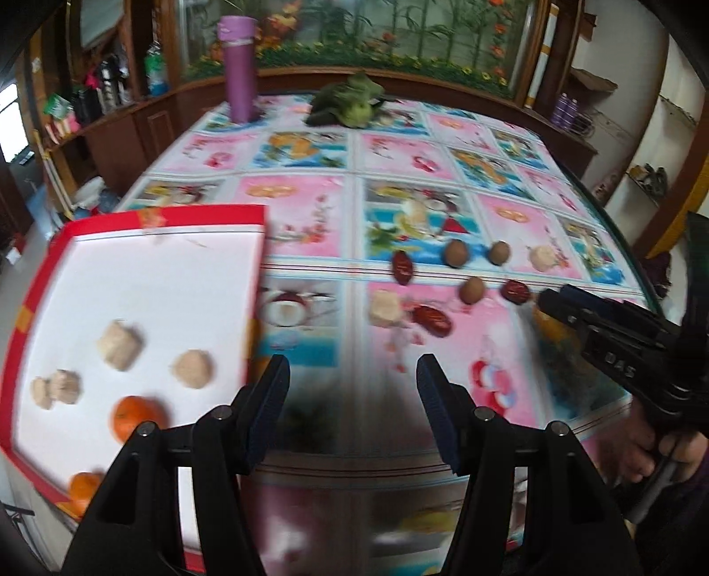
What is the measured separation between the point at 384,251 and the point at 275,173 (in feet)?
0.569

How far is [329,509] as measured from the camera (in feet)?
0.376

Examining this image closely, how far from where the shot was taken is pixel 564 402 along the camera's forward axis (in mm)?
155

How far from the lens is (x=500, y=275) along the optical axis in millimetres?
229

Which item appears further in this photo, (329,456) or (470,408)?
(329,456)

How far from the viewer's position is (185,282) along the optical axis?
0.188 metres

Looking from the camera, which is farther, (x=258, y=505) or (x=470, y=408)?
(x=258, y=505)

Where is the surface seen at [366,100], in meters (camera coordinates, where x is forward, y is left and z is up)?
(0.360, -0.024, 0.309)

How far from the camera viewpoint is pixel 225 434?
0.216ft

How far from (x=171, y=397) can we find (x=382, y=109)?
1.883ft

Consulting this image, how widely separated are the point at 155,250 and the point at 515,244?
367 millimetres

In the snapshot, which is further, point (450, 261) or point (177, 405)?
point (450, 261)

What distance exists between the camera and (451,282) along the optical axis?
0.715 feet

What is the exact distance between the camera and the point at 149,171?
0.919 ft

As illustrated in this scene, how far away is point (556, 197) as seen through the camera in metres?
0.352

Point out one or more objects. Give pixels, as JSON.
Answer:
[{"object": "red-rimmed tray", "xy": [40, 283]}]

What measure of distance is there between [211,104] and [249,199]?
4.004ft

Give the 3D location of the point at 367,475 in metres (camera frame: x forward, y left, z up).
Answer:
(0.129, -0.009, -0.104)
